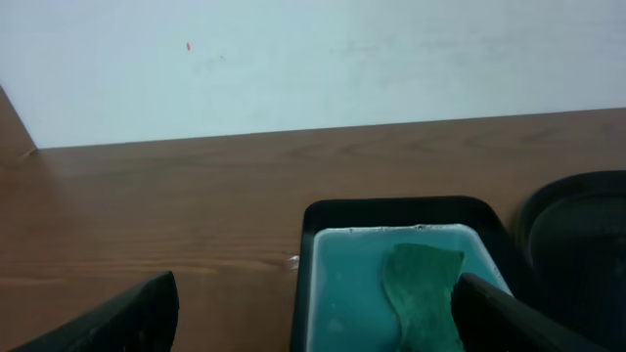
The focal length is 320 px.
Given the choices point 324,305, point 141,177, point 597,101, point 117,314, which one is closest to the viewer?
point 117,314

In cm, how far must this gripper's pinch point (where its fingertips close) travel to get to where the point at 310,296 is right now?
19.9

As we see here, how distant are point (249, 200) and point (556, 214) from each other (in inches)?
14.22

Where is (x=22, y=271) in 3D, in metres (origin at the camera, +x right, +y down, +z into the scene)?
(-0.311, 0.100, 0.335)

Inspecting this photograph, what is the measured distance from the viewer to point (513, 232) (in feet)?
1.097

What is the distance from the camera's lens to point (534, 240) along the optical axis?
31.9 cm

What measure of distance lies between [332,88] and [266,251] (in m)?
0.334

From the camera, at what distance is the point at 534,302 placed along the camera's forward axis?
0.244 meters

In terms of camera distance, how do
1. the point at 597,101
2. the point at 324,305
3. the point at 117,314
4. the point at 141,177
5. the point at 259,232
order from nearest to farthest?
the point at 117,314 → the point at 324,305 → the point at 259,232 → the point at 141,177 → the point at 597,101

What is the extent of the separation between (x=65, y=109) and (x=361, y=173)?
54.4 cm

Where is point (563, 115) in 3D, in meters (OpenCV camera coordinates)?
(0.466, -0.115, 0.589)

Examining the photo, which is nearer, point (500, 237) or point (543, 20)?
point (500, 237)

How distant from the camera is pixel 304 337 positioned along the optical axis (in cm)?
24.8

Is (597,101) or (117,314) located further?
(597,101)

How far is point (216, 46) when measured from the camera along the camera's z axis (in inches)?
20.36

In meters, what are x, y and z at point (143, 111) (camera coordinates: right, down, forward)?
(-0.312, -0.119, 0.574)

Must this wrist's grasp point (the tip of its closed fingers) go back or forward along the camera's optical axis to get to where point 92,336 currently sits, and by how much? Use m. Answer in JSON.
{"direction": "back", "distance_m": 0.034}

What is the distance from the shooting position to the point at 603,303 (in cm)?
25.7

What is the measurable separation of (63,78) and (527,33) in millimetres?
795

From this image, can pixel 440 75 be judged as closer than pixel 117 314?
No

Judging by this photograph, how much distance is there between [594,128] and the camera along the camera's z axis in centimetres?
53.7

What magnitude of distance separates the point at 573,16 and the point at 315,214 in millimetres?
555

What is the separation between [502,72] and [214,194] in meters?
0.532

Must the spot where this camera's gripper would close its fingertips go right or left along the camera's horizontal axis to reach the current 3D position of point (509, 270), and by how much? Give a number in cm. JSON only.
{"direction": "right", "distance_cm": 17.2}

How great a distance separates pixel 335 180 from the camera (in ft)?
1.472

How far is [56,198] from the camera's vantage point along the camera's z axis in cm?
45.6

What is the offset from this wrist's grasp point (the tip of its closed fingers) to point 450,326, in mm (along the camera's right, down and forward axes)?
(96, 71, 126)
